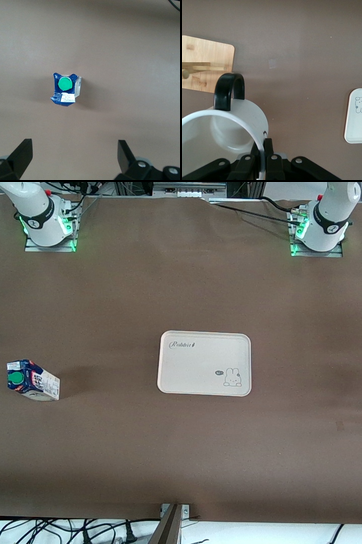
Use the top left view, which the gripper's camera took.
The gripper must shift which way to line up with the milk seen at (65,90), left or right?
left
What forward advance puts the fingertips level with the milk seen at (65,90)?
approx. 19.1 cm
